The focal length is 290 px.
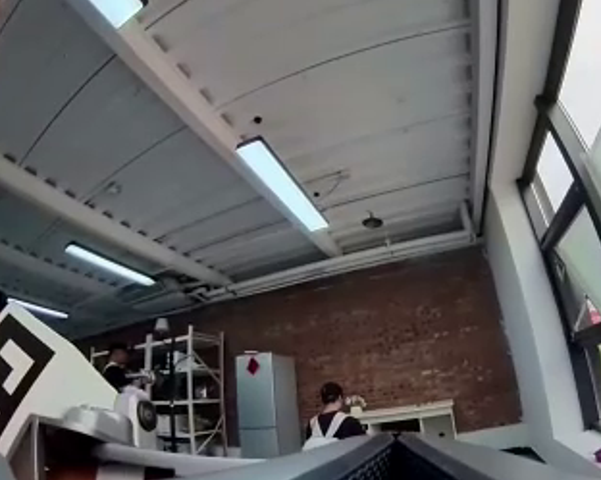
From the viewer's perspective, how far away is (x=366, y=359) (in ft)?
10.265

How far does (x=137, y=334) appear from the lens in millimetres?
5221

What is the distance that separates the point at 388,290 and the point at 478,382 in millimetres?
1524

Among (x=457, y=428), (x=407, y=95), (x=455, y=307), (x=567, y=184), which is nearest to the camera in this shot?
(x=567, y=184)

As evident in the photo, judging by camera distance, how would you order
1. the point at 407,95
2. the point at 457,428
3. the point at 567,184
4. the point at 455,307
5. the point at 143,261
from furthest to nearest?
the point at 143,261
the point at 455,307
the point at 457,428
the point at 407,95
the point at 567,184

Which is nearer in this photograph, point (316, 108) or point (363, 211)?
point (316, 108)

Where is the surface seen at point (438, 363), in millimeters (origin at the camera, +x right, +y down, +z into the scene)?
(1443, 1338, 2709)

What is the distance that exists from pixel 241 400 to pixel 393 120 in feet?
10.395

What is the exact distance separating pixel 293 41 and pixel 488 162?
1.730 meters

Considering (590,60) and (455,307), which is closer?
(590,60)

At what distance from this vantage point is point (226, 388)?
391.7 centimetres

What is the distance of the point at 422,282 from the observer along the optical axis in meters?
3.183

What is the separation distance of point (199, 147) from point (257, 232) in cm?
131.2

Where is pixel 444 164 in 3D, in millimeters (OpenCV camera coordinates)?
(1256, -735, 2441)

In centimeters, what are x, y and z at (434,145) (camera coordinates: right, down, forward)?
(106.1, -83.1, 224.8)

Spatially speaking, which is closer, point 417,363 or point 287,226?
point 417,363

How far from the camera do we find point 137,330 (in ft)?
17.255

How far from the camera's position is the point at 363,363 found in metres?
3.132

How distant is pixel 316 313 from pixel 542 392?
273.8cm

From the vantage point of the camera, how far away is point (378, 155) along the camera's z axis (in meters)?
2.422

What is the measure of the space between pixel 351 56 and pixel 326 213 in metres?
1.712

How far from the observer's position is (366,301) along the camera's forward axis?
3.428m

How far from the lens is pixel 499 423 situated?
2095 mm
